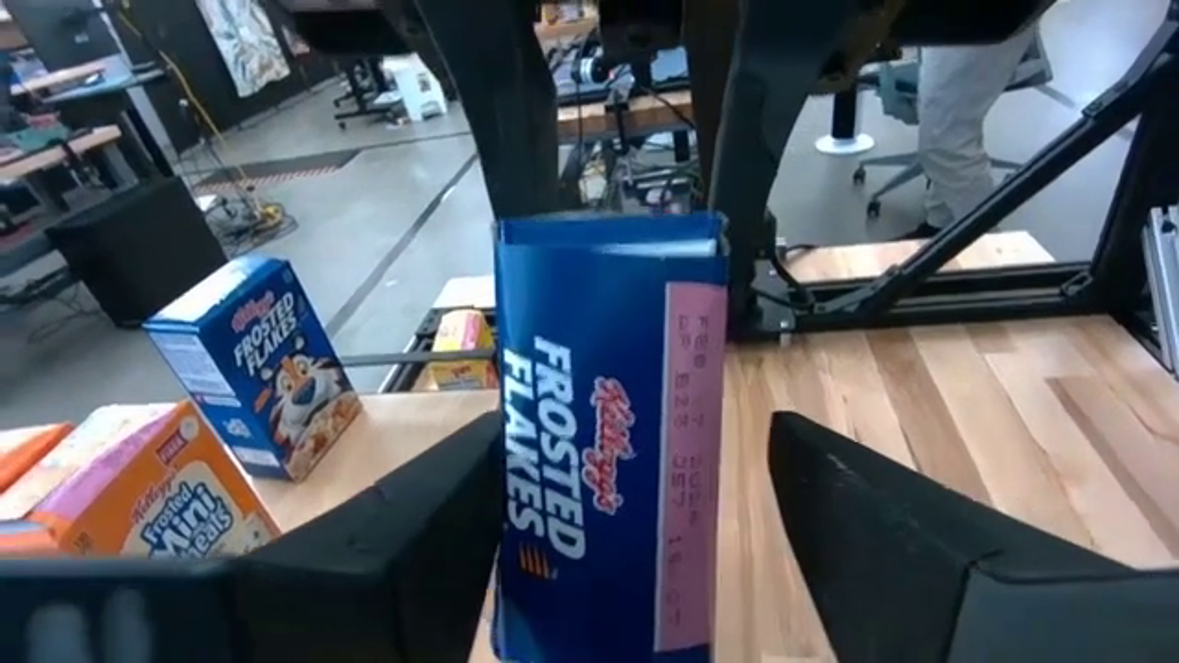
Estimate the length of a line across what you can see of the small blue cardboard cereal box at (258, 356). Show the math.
Actual span: about 12.6 cm
Opposite edges: (204, 279), (324, 451)
Span in pixels = sqrt((324 - 204)^2 + (451 - 279)^2) = 210 px
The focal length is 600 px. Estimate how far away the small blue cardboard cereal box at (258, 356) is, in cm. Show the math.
Distance from the camera = focal length * actual span / span in pixels = 600 * 12.6 / 210 = 36.0 cm
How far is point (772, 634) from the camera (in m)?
0.390
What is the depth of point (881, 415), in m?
0.528
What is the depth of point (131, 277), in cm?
282.5
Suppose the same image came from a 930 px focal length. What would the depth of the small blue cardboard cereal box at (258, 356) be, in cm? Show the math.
Distance from the camera = focal length * actual span / span in pixels = 930 * 12.6 / 210 = 55.8 cm
